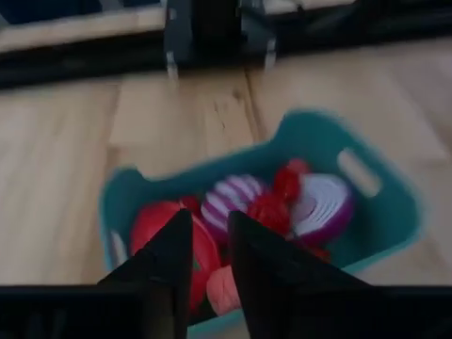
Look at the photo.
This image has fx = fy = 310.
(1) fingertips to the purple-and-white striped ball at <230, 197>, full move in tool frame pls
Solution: 0.7 inches right, 0.8 inches down, 2.7 inches forward
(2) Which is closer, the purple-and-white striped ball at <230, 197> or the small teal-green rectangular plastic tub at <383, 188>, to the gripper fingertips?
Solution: The purple-and-white striped ball
